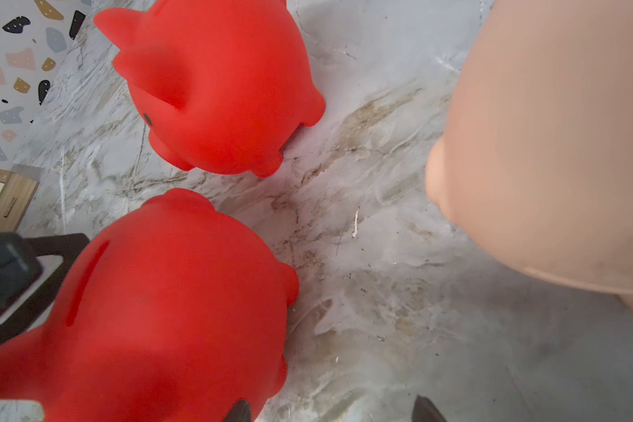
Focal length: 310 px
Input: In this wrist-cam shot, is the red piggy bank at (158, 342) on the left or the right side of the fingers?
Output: Left.
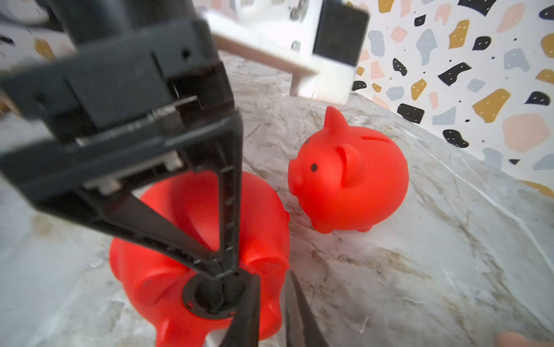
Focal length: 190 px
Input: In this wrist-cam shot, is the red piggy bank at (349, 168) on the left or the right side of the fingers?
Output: Right.
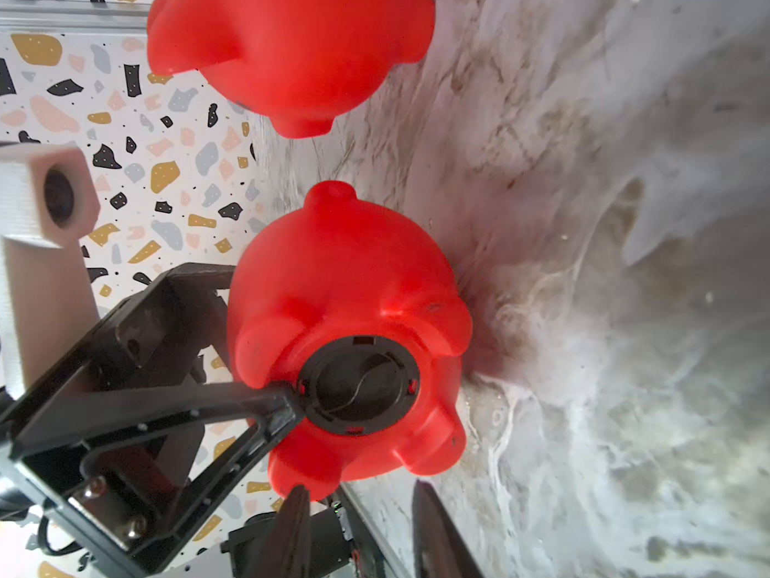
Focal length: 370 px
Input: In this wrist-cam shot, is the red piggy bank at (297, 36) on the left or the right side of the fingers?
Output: Left.
